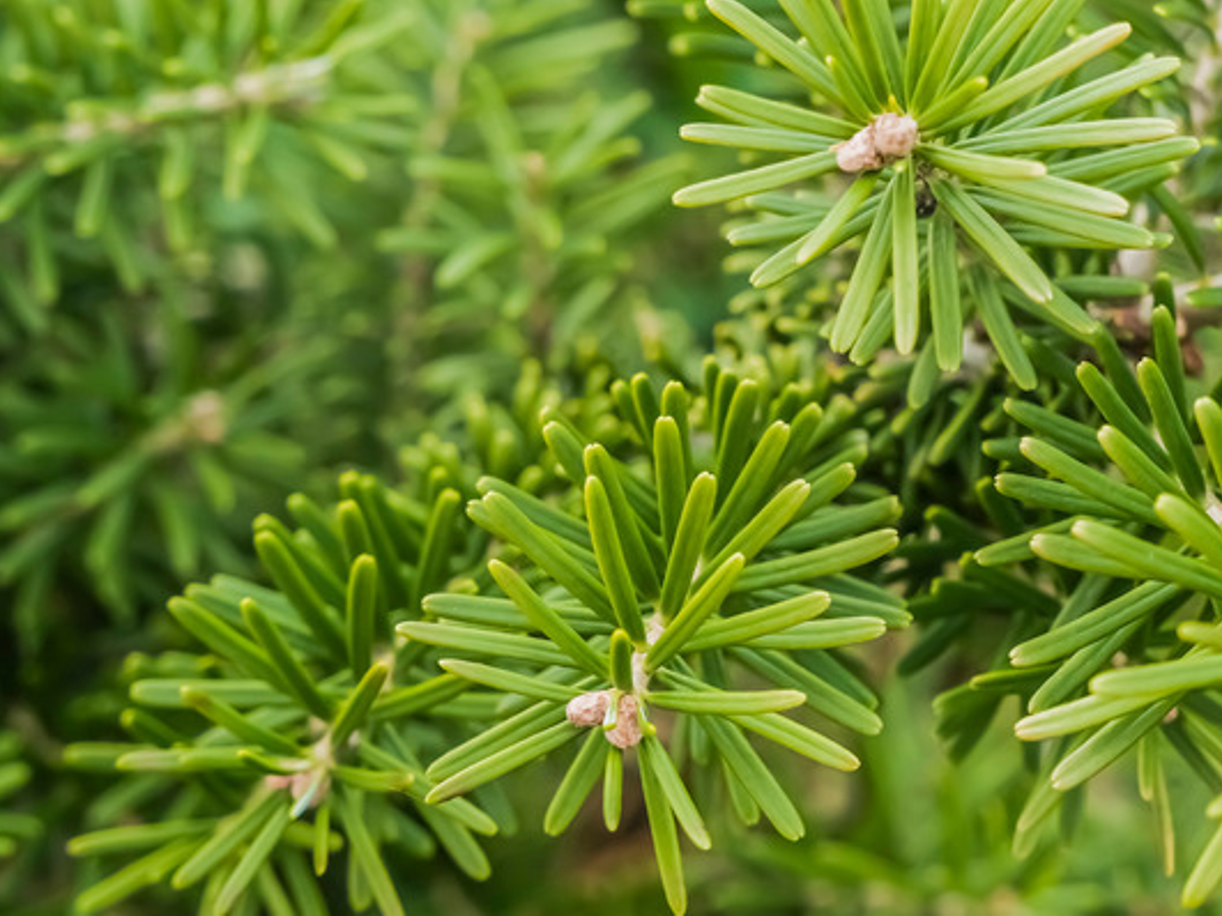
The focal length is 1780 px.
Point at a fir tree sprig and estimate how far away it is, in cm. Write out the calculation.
Location: (675, 611)
Opposite edges: (440, 799), (827, 422)
Apparent size = √((827 − 440)² + (799 − 422)²) = 540 px
Physical size ≈ 4.8 cm
Distance = focal length × physical size ÷ apparent size = 1780 × 4.8 ÷ 540 = 15.8 cm
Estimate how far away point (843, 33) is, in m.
0.158
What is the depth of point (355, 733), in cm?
17.6
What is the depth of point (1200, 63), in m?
0.197
